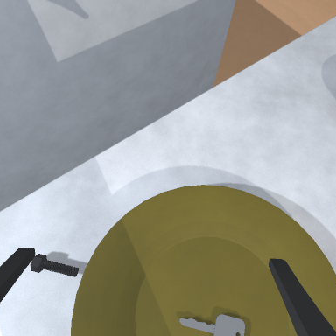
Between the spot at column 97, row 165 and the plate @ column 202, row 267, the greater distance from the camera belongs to the spot at column 97, row 165.
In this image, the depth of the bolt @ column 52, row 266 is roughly 233 mm.
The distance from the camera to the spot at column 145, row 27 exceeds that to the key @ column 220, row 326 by 421 mm.
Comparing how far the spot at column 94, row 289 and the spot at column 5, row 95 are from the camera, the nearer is the spot at column 94, row 289.
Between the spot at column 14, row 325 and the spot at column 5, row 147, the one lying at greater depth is the spot at column 5, row 147.
